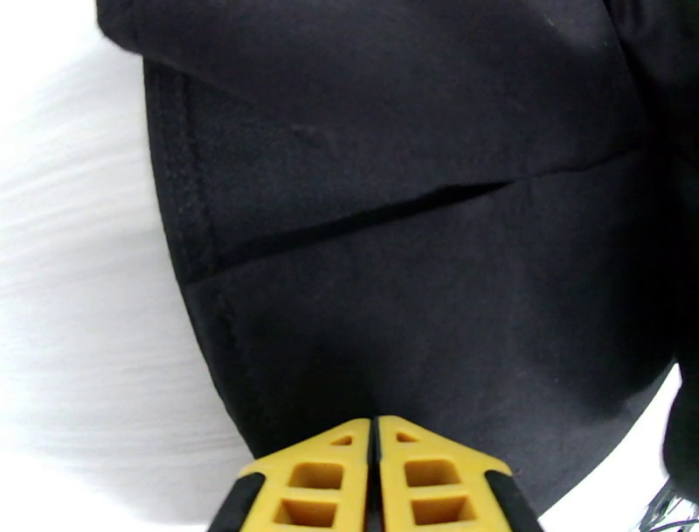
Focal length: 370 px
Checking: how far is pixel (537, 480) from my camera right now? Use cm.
approx. 12.1 cm
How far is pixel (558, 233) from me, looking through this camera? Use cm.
approx. 11.8 cm
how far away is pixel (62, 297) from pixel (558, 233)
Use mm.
approx. 155 mm
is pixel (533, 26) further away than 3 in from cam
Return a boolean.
true
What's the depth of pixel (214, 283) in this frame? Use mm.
approx. 78 mm
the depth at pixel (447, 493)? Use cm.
approx. 5.5 cm
